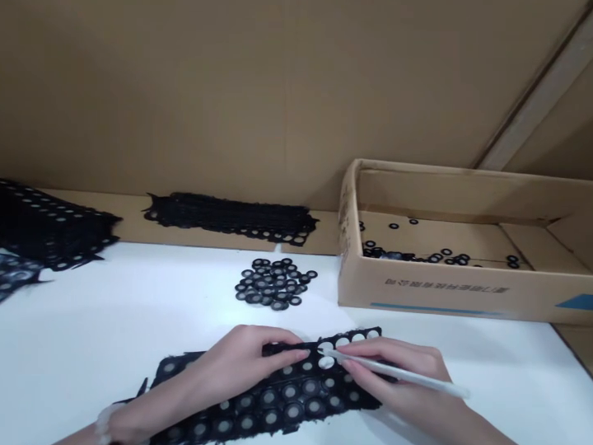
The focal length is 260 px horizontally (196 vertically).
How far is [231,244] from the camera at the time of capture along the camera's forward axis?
472 millimetres

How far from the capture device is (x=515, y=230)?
50.4cm

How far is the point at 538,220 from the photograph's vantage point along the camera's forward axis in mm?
505

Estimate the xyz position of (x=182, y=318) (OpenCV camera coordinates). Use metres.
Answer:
(-0.151, 0.169, 0.341)

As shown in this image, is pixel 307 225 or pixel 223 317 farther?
pixel 307 225

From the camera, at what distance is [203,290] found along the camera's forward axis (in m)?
0.380

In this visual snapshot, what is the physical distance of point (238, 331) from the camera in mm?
251

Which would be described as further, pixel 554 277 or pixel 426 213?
pixel 426 213

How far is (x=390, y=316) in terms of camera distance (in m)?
0.339

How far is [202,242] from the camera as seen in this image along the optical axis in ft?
1.561

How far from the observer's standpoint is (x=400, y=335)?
310 millimetres

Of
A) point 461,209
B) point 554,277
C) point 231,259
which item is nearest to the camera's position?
point 554,277

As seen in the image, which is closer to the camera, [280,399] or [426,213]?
[280,399]

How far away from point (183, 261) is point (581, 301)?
1.813ft

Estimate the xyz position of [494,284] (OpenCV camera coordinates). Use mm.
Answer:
(220, 91, 256)

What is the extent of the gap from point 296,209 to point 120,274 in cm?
34.3

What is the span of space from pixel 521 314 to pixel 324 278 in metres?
0.287

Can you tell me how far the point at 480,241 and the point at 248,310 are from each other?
0.465 meters

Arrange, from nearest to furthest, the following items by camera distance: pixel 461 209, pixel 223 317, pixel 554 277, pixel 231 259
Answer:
pixel 554 277, pixel 223 317, pixel 231 259, pixel 461 209

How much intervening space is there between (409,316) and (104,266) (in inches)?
18.54

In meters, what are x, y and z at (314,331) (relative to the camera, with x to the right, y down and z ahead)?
(0.024, 0.193, 0.324)

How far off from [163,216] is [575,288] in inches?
25.13

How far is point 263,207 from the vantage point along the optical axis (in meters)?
0.581
